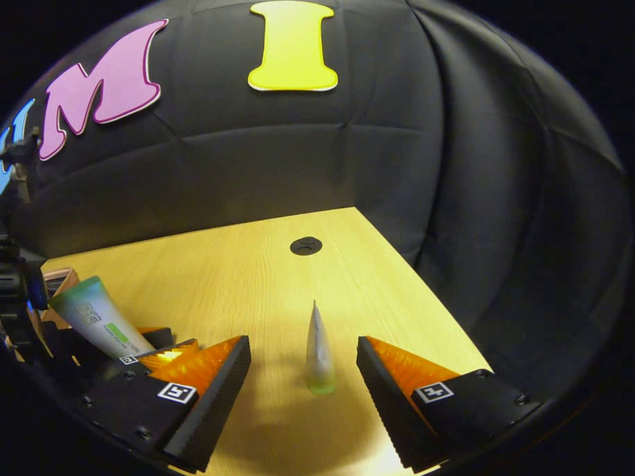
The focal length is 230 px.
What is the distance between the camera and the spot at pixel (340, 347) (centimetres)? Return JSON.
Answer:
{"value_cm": 19.9}
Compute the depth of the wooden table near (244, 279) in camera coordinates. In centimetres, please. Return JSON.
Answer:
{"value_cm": 30.3}
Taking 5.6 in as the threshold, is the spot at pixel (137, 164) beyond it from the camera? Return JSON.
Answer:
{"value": true}
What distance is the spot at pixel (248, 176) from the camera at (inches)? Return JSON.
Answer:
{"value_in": 15.6}
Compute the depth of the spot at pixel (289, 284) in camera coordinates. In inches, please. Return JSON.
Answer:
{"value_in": 11.5}
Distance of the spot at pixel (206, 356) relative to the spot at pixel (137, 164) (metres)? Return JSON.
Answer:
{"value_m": 0.410}
